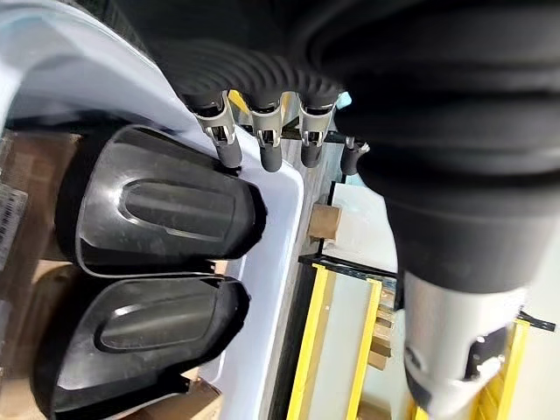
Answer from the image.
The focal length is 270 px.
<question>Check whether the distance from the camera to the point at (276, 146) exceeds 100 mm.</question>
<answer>yes</answer>
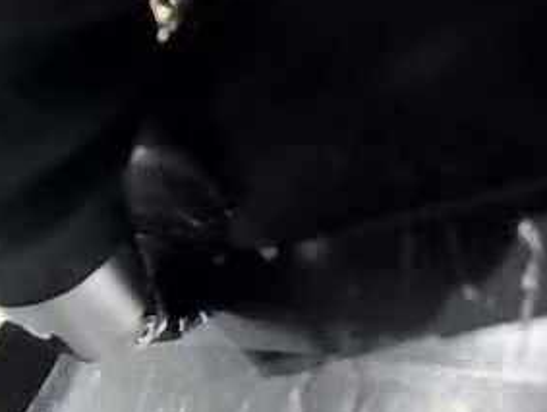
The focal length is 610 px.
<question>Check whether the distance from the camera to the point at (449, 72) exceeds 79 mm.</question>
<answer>yes</answer>
